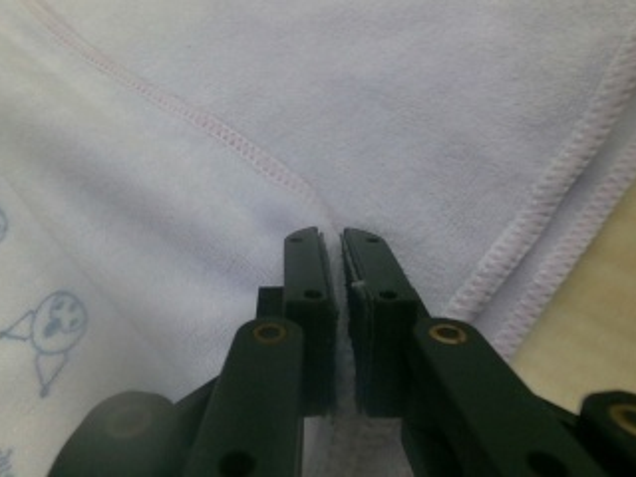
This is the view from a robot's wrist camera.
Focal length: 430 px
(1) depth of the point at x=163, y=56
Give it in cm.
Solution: 16.9 centimetres.
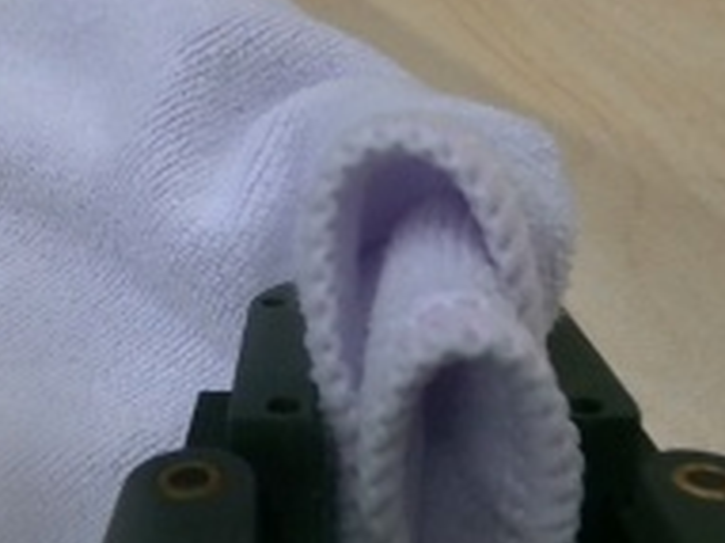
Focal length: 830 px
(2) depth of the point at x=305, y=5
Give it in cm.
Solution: 18.1 centimetres.
